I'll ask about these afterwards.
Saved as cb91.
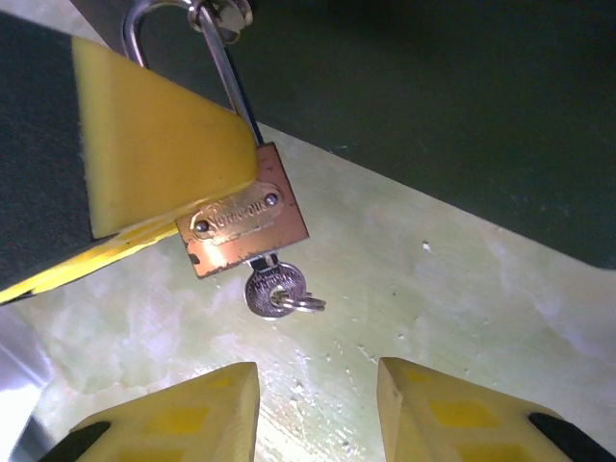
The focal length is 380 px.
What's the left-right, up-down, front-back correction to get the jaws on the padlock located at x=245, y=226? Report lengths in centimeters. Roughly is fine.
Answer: left by 2 cm / up by 4 cm / forward by 1 cm
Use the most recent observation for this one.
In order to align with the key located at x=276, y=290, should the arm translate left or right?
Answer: left
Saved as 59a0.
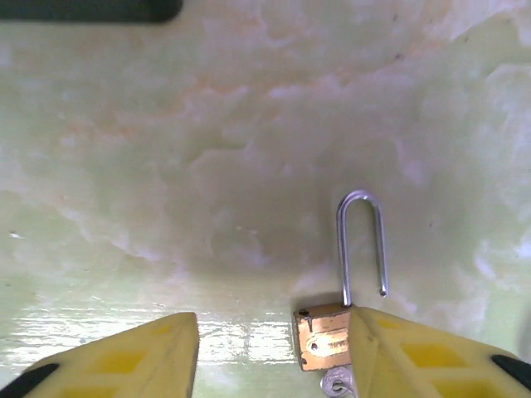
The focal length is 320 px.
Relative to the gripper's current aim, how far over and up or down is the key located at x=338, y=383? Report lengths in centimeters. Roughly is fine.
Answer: right by 3 cm / down by 8 cm
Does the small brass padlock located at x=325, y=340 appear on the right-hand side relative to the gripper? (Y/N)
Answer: Y
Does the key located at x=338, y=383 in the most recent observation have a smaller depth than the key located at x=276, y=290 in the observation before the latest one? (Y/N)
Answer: N
